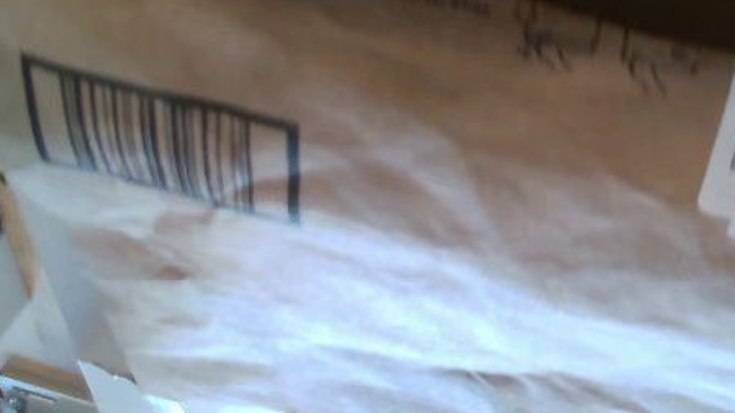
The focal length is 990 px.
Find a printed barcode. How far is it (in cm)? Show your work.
Location: (162, 136)
Endpoints: (26, 106), (299, 175)
Span in pixels = sqrt((299 - 26)^2 + (175 - 106)^2) = 282 px
Real span ≈ 7.6 cm
Distance = focal length * real span / span in pixels = 990 * 7.6 / 282 = 26.7 cm
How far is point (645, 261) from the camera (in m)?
0.244
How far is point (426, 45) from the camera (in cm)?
22.9
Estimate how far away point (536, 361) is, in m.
0.319
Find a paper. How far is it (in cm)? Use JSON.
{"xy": [432, 297], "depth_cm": 28.3}
